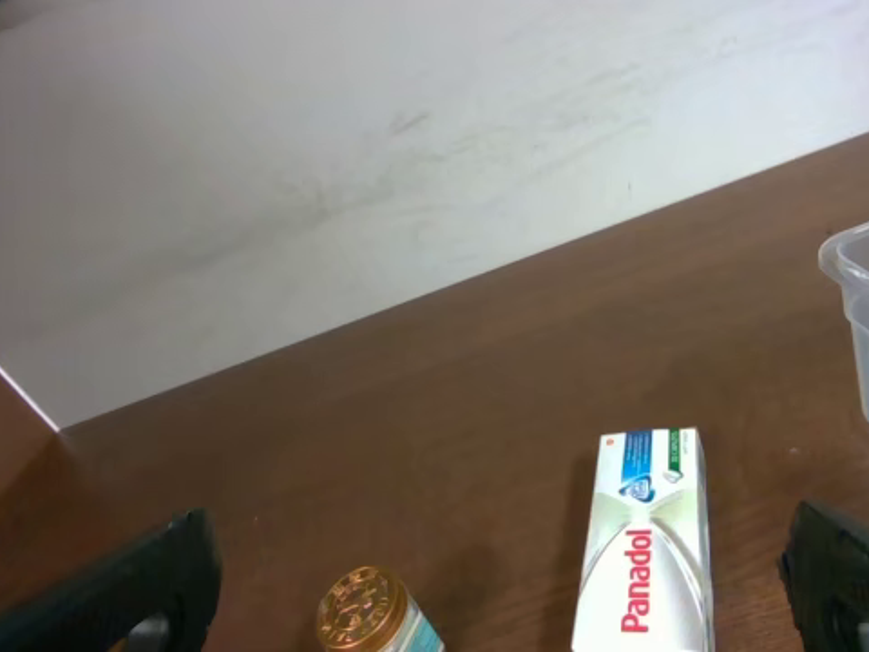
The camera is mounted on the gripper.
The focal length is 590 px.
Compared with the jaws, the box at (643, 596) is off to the right.
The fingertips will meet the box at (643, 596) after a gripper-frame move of 0.06 metres right, 0.13 metres down and 0.09 metres forward.
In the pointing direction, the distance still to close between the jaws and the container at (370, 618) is 0.08 metres.
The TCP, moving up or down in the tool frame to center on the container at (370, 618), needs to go 0.13 metres down.
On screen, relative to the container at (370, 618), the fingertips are higher.
